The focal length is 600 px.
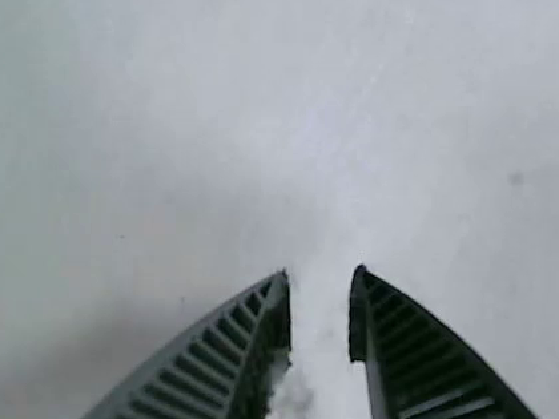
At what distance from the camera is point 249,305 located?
0.12 meters

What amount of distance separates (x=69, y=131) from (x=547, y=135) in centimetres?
14.0

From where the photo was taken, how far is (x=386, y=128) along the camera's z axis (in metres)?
0.18

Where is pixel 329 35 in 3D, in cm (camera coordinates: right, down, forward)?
(1.5, -5.4, 18.3)

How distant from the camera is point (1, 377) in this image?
14.8 cm

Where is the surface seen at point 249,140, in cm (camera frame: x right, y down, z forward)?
(-0.9, -2.0, 17.0)

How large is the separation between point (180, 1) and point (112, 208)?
0.218 feet

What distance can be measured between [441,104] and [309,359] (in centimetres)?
8.5

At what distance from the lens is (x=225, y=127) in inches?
6.73

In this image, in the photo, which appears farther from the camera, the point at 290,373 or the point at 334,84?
the point at 334,84

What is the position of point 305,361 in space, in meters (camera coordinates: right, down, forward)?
(0.007, 0.038, 0.156)

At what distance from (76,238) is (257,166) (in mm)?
50

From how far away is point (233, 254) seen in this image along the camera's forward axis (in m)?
0.16

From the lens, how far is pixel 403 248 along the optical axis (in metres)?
0.17

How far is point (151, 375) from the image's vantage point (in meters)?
0.10

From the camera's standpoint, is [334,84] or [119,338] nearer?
[119,338]

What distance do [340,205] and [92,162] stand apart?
68mm

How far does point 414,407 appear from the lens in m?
0.09

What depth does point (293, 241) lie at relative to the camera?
0.16 metres

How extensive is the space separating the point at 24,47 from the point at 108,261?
0.07 m
